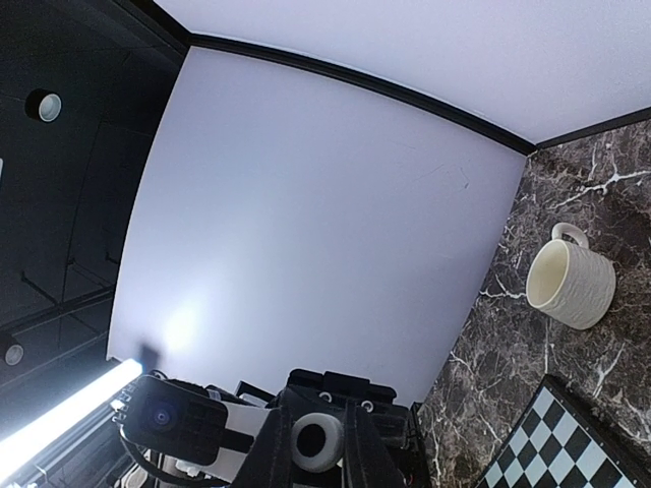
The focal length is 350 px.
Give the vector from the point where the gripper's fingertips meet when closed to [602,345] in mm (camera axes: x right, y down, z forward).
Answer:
(338, 67, 210)

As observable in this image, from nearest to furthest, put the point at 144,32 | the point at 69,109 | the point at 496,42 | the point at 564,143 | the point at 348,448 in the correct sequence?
the point at 348,448
the point at 496,42
the point at 564,143
the point at 69,109
the point at 144,32

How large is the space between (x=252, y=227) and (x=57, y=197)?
250.4 centimetres

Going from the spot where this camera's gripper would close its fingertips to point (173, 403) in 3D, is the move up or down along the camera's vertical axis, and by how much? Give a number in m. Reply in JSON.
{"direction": "down", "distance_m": 0.024}

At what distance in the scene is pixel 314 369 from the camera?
0.870 meters

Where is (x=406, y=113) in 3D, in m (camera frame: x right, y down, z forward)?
(0.217, -0.316, 0.781)

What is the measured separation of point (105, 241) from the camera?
311.6 cm

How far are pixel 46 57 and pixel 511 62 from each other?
2.758 metres

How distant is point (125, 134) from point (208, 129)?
2670 mm

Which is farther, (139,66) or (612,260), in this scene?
(139,66)

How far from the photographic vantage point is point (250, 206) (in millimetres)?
847

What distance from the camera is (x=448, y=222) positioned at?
31.30 inches

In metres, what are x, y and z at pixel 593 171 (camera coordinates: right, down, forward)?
(0.439, -0.116, 0.423)

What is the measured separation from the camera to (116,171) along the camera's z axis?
294.8 cm

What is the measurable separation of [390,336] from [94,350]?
345.7 centimetres

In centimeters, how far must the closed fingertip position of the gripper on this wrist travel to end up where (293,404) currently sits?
6.0

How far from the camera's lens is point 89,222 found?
2.803m

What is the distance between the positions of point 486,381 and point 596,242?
31.5cm

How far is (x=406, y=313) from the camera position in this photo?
830mm

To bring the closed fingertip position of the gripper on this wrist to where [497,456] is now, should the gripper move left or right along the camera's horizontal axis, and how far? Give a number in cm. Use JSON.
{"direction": "right", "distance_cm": 25.6}

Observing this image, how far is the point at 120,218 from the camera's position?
325.1cm

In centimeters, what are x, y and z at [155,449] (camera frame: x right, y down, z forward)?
(-7.4, 9.5, 13.0)

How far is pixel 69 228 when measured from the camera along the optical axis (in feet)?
8.447

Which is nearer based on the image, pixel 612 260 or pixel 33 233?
pixel 612 260

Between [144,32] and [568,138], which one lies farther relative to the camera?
[144,32]

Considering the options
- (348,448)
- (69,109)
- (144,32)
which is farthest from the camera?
(144,32)

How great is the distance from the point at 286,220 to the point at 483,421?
614 mm
